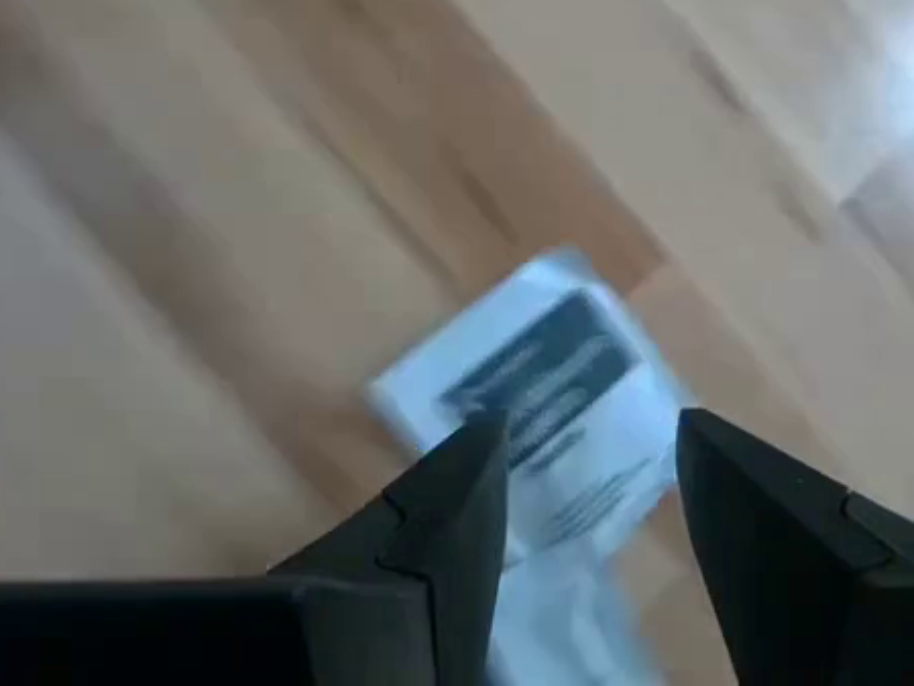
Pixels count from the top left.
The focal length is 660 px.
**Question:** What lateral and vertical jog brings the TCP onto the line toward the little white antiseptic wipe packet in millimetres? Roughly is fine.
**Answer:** 10 left; 2 up

